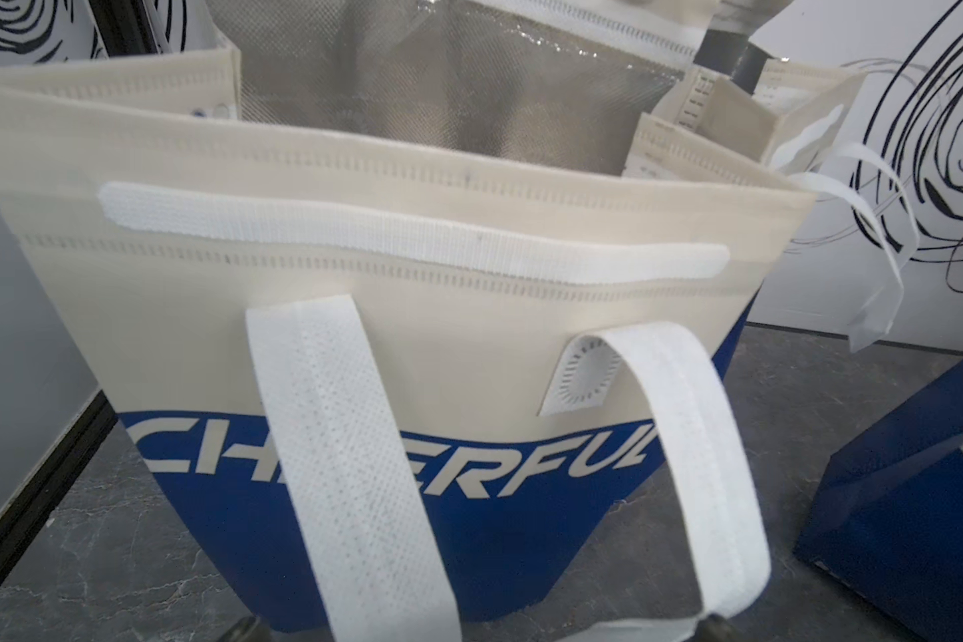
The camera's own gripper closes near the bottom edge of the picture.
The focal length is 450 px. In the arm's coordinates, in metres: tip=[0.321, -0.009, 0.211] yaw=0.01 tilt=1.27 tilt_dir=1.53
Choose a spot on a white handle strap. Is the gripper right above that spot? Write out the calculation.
White handle strap: at (351, 484)
Where the gripper would land: (477, 636)
Error right in the picture ≈ -0.030 m
Error up in the picture ≈ 0.020 m
Picture right, in the arm's axes = (cos(yaw), sin(yaw)) = (cos(0.01), sin(0.01)) = (1.000, 0.010)
Picture up, in the arm's axes = (-sin(yaw), cos(yaw)) = (-0.010, 1.000)
Move = error right * picture right + error up * picture up = -0.030 * (1.000, 0.010) + 0.020 * (-0.010, 1.000) = (-0.030, 0.020) m
Goal = tip + move = (0.321, -0.009) + (-0.030, 0.020) = (0.291, 0.011) m
Length of the move = sqrt((-0.030)^2 + 0.020^2) = 0.036 m
Lined up (within 0.02 m)? 0.036 >= 0.02, so no
